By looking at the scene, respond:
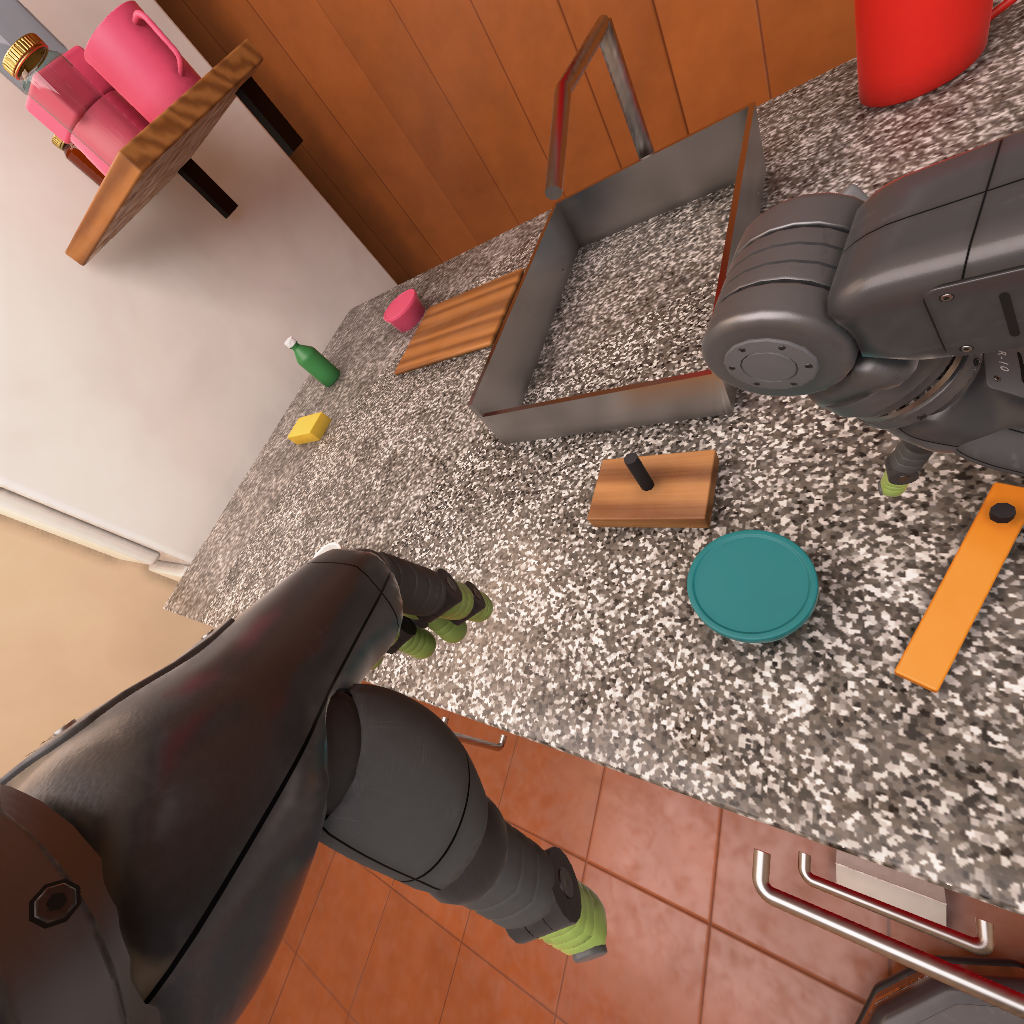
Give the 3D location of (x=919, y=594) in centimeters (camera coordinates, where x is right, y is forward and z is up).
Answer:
(32.8, 37.1, -6.6)

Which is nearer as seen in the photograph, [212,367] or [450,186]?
[212,367]

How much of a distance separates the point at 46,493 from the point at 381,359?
0.875 m

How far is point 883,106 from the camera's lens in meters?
0.675

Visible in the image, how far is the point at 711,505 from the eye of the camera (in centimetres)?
50.2

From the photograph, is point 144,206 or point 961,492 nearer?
point 961,492

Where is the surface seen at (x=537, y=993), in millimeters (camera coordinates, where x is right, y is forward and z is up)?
(60, 1095, -1142)

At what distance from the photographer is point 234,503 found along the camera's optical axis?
4.388 ft

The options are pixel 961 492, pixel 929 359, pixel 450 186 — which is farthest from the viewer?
pixel 450 186

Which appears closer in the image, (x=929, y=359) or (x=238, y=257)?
(x=929, y=359)

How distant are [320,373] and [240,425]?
0.356 metres

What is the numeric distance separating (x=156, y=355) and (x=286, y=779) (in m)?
1.643

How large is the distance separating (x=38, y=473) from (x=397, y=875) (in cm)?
152.8

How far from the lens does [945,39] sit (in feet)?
1.957

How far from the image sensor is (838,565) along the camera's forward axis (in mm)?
413

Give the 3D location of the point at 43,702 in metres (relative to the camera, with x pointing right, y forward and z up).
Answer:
(-1.405, 1.385, -0.571)

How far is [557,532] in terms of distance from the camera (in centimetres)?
61.2

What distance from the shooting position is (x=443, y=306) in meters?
1.188

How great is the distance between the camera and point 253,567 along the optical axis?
105.9cm

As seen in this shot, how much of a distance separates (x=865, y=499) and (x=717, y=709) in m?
0.237

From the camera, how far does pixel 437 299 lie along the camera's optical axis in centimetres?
126.8

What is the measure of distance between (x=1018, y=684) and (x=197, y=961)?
471 millimetres

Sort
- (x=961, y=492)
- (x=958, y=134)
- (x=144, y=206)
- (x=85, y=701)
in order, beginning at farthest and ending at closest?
(x=85, y=701) > (x=144, y=206) > (x=958, y=134) > (x=961, y=492)
